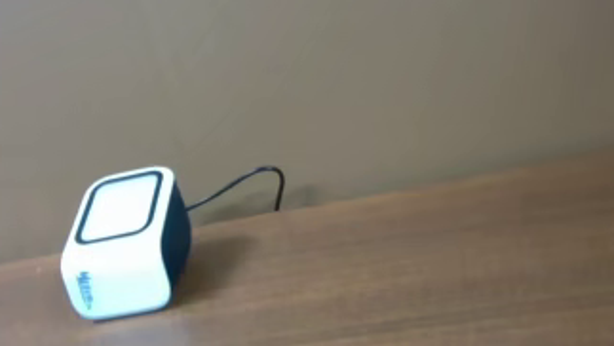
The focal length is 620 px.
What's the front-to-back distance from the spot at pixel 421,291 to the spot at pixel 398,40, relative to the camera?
around 14.0 cm
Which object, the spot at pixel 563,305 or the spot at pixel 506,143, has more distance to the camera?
the spot at pixel 506,143
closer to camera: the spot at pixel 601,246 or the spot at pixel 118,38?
the spot at pixel 601,246
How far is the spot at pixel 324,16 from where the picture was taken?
around 59.2 cm
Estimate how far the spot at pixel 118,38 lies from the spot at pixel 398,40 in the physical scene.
around 27.2 cm
